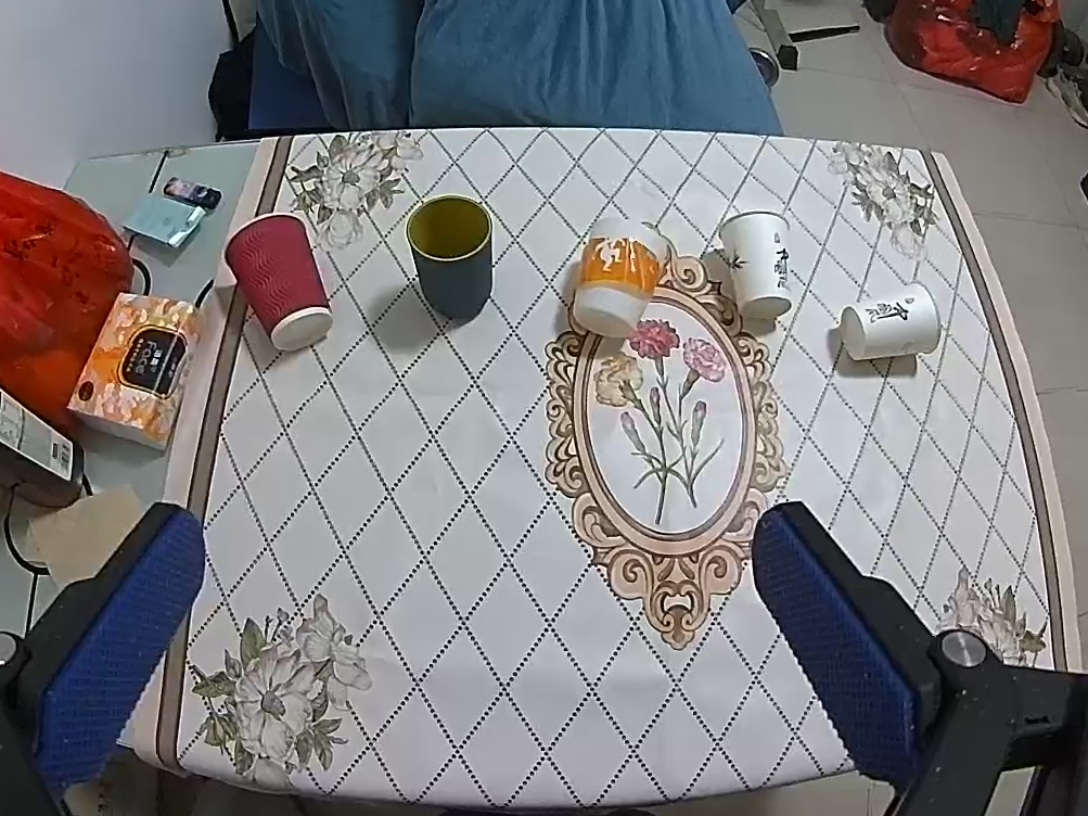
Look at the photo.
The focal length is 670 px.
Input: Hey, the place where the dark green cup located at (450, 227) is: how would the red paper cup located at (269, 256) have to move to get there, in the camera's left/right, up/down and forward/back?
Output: 16.6 cm right, then 2.4 cm up, then 0.4 cm back
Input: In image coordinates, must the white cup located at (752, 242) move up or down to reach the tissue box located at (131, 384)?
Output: Down
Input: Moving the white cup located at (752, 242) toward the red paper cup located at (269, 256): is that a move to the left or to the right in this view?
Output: Left
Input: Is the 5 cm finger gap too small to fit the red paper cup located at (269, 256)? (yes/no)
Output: Yes
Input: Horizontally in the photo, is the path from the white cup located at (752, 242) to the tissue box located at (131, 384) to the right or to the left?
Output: Left
